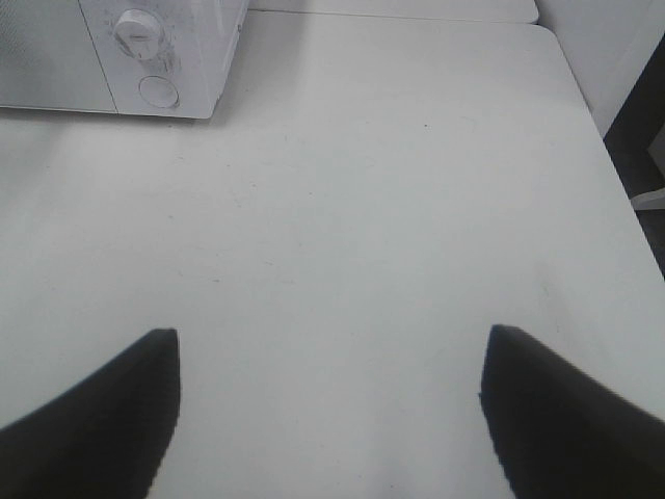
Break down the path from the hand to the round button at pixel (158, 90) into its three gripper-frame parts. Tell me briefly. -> 15.5 cm left, 1.9 cm up and 40.7 cm forward in the hand's frame.
